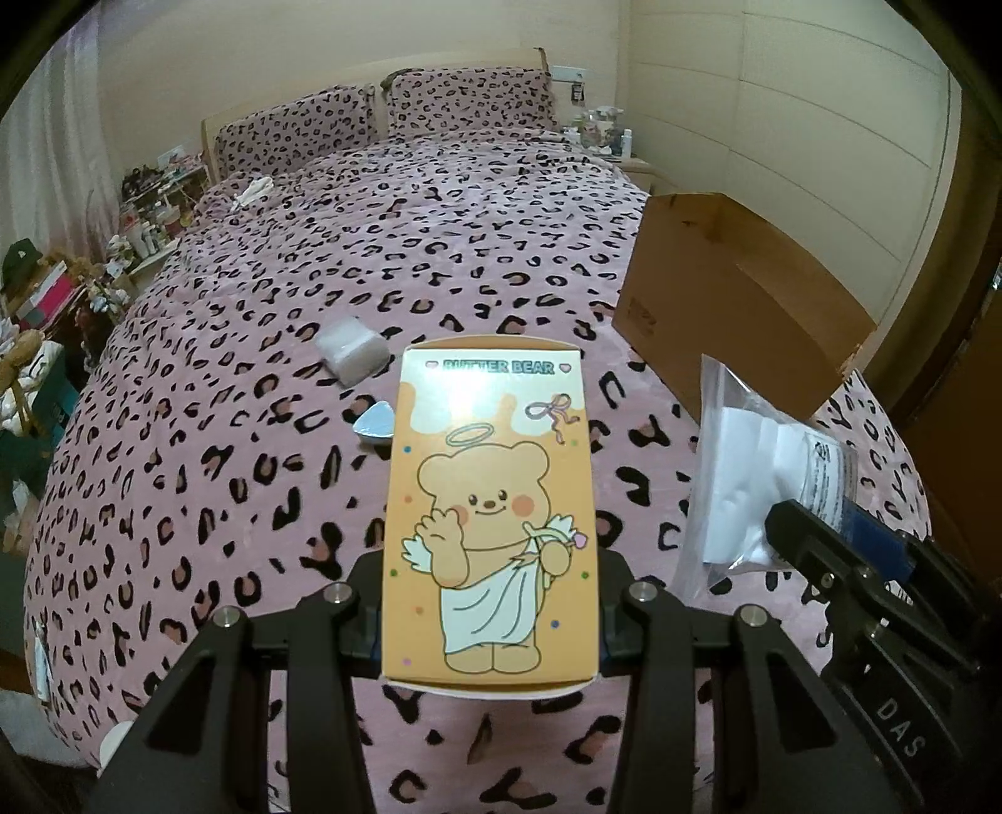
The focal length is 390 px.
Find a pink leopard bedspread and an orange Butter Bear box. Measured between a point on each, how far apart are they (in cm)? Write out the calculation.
Pink leopard bedspread: at (213, 476), depth: about 33.3 cm
Orange Butter Bear box: at (488, 558), depth: about 7.3 cm
Gap across the image: about 29.9 cm
Depth gap = 33.3 - 7.3 = 26.0 cm
Straight-line distance = sqrt(gap across the image^2 + depth gap^2) = sqrt(29.9^2 + 26.0^2) = 39.6 cm
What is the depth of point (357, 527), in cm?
30.4
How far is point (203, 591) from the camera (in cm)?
26.3
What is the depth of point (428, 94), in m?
1.174
